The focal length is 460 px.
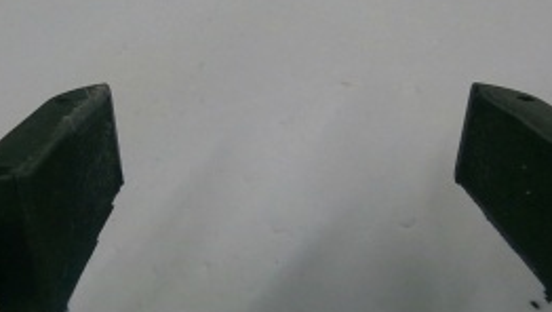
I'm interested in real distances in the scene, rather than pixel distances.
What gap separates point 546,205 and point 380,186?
0.058 meters

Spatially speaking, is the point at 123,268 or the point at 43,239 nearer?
the point at 43,239

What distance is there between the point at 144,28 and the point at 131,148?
73 millimetres

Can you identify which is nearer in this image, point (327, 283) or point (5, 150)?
point (5, 150)

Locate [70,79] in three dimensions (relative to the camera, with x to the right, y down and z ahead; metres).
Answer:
(-0.097, -0.036, 0.211)

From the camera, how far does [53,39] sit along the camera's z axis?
0.773ft

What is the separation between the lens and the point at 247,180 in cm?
15.1

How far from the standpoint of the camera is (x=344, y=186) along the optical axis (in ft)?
0.458

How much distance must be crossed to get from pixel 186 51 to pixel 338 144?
0.288ft

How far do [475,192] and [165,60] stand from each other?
0.143 meters

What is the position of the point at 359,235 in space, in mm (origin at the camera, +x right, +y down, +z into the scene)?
(23, 22, 130)

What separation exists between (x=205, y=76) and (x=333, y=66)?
0.053 meters

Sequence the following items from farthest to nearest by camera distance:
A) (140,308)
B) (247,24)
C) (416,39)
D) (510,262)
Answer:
(247,24) > (416,39) > (140,308) > (510,262)

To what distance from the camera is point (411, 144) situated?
141 millimetres

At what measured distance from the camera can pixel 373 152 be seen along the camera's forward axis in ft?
0.470

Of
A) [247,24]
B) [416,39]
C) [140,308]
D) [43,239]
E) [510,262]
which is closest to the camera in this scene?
[43,239]

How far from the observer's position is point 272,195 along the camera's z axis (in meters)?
0.145

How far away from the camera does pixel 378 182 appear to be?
0.137 metres

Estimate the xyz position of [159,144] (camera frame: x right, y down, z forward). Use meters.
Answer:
(-0.044, -0.004, 0.171)

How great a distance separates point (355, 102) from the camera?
156 mm

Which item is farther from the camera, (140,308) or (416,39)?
(416,39)

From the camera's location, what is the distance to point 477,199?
0.101 meters
